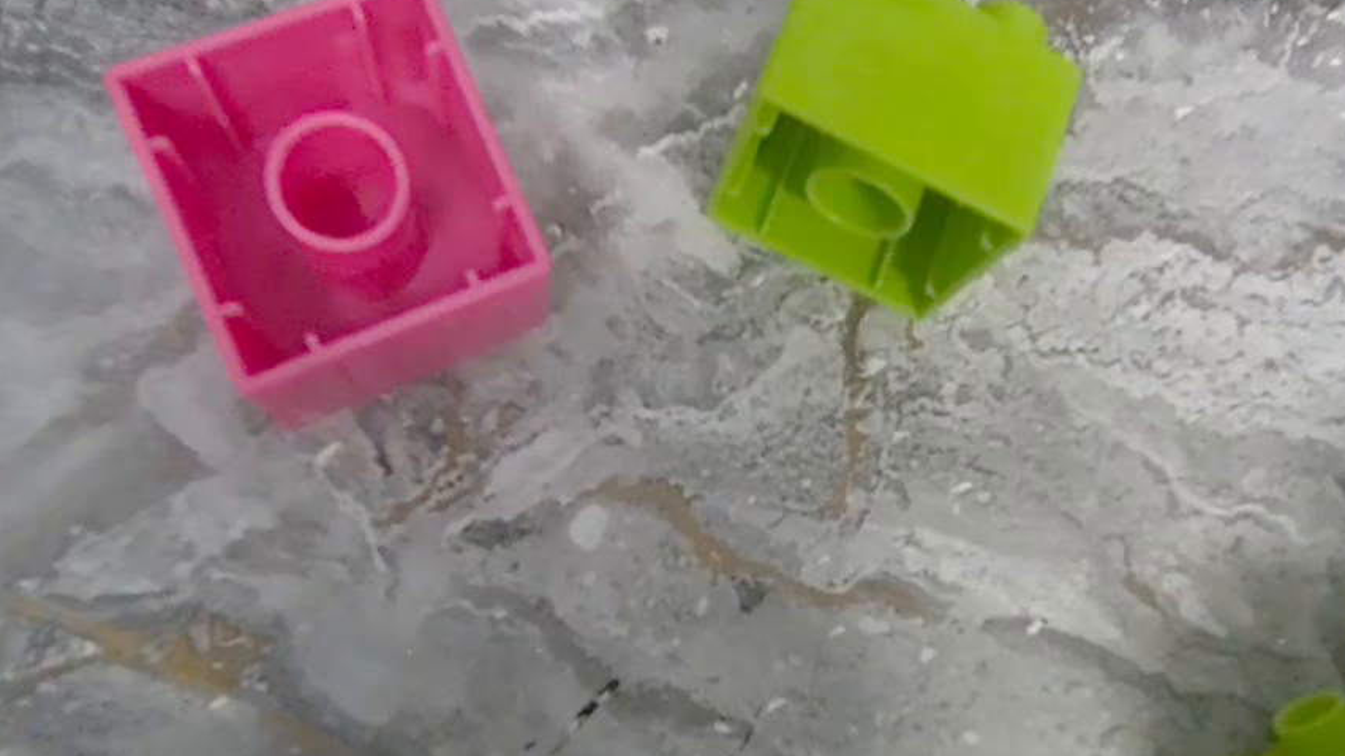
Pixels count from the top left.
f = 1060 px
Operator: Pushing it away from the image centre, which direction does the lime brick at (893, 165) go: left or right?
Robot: right
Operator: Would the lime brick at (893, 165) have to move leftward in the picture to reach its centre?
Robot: yes
